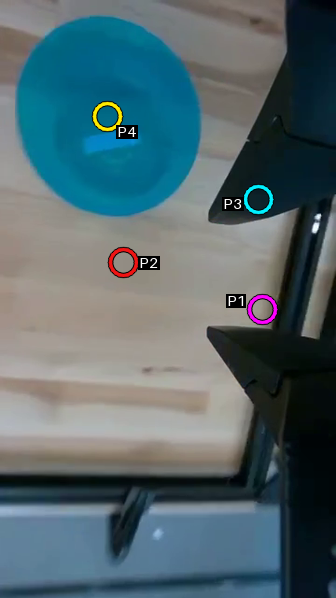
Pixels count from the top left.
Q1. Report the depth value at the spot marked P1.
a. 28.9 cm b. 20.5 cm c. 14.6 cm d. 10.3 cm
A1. a

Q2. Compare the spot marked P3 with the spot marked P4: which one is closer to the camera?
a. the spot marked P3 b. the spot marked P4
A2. a

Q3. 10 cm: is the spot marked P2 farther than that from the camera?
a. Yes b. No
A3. a

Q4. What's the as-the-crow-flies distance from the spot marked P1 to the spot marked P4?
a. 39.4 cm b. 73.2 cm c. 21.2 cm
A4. c

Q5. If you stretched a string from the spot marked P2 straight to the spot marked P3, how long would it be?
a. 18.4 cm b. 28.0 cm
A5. a

